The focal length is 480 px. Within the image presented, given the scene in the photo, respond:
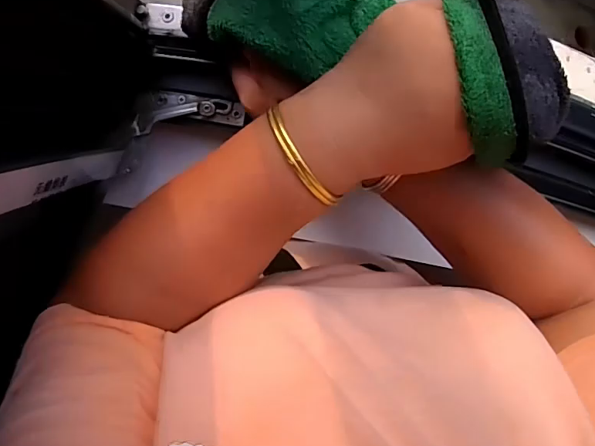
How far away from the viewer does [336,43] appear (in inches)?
10.22

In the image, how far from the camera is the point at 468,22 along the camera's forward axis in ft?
0.64

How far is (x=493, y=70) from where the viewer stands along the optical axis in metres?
0.19

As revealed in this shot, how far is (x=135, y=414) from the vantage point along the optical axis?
0.21 m

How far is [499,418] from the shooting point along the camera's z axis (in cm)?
20.7

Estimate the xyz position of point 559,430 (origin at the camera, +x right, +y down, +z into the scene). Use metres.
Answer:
(0.140, 0.103, 0.202)

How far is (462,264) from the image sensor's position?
1.050ft

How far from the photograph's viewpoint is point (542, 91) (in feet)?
0.67

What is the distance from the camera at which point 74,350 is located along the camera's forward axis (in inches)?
8.84

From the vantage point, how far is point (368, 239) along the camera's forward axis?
48.1cm
